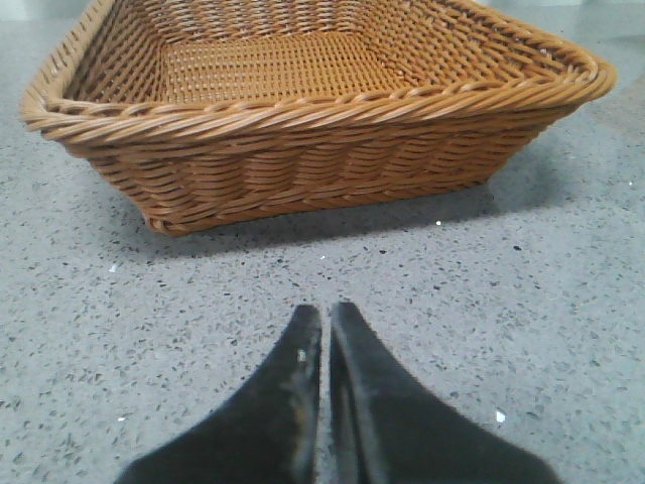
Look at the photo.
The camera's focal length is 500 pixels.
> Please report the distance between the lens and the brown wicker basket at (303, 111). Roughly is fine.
About 17 cm
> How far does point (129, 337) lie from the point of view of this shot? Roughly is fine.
About 17 cm
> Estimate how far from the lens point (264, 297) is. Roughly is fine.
About 19 cm
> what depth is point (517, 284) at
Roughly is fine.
About 20 cm
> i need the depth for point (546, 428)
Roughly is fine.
About 15 cm
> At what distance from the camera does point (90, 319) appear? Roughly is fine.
About 18 cm
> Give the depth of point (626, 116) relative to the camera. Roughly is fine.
About 34 cm
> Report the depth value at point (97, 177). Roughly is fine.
About 26 cm
